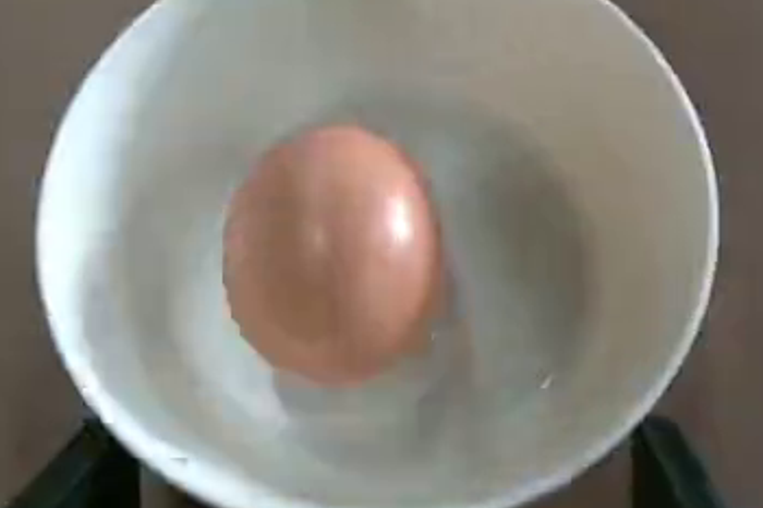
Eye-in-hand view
What's the camera depth reading for the white bowl? (Unit: millimetres) Looks like 170 millimeters.
How far into the scene is the orange-brown egg, counting from the camera? (Unit: millimetres) 149 millimeters.
Quick one: is the orange-brown egg under 18 millimeters wide? No
Length of the straight line joining the white bowl located at (x=609, y=90) and the orange-brown egg located at (x=332, y=256)? (Unit: millimetres) Estimated: 65 millimeters.
